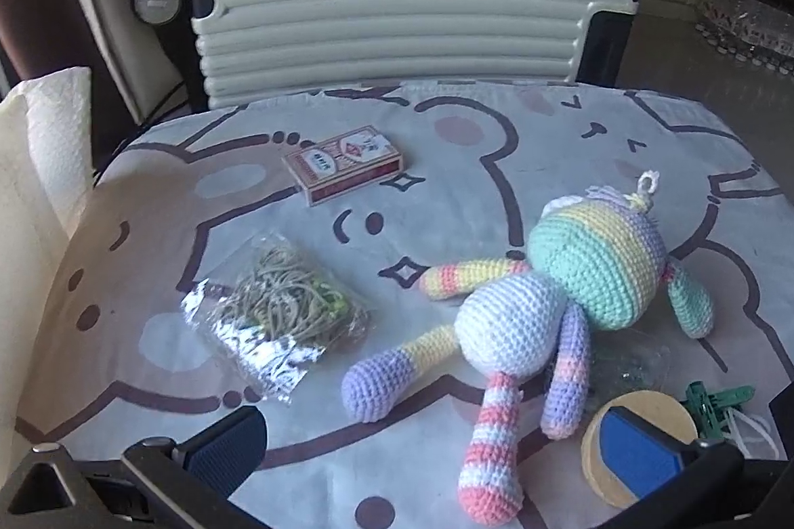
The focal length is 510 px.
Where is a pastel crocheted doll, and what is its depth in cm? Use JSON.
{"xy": [523, 314], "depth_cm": 26.7}
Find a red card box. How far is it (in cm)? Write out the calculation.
Position in the image: (343, 162)
Endpoints: (295, 180), (393, 146)
Span in pixels = √((393 − 295)² + (180 − 146)²) = 104 px
Physical span ≈ 8.7 cm
Distance from the camera = focal length × physical span / span in pixels = 510 × 8.7 / 104 = 42.7 cm
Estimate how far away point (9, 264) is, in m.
0.276
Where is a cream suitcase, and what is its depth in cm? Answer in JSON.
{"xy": [394, 3], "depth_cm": 43.7}
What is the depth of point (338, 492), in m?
0.256
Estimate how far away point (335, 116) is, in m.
0.464
